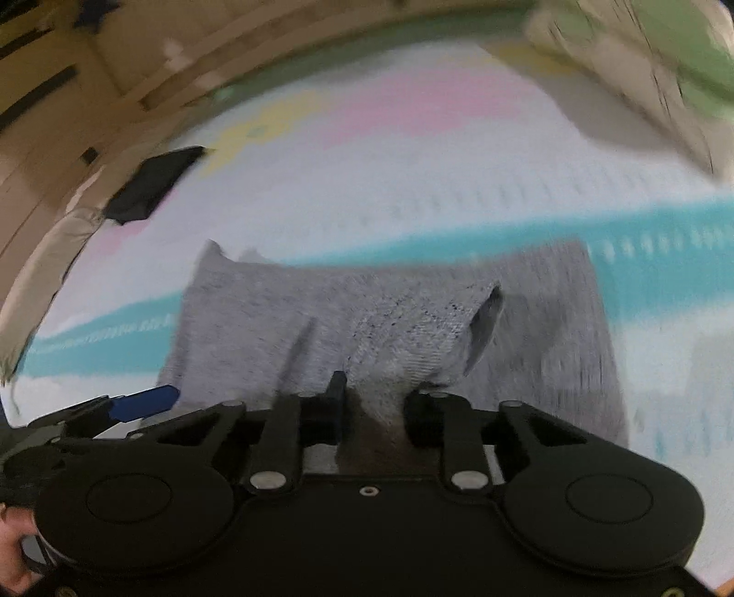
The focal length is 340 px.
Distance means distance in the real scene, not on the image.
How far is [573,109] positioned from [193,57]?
1.28 meters

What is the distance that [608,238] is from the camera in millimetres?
201

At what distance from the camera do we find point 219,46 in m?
0.88

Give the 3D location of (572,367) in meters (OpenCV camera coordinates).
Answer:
(0.094, 0.028, 0.140)

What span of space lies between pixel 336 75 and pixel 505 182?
25.21 inches

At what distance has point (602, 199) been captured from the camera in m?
0.22

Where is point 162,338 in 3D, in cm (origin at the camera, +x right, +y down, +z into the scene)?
(-21.0, 3.2, 29.9)

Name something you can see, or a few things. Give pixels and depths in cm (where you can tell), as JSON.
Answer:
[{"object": "sheet", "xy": [413, 160], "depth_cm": 33.2}, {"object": "grey pants", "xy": [413, 331]}]

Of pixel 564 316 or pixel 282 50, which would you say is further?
pixel 282 50

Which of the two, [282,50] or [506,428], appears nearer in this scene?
[506,428]

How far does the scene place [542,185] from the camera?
0.25m

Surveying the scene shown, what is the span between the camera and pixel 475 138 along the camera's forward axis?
32.6 cm

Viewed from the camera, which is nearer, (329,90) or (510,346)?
(510,346)

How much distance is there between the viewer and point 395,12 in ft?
2.60

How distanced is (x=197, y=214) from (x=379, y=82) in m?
0.40

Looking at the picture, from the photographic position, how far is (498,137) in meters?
0.31

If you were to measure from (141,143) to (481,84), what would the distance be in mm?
1066

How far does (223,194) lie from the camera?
456 mm
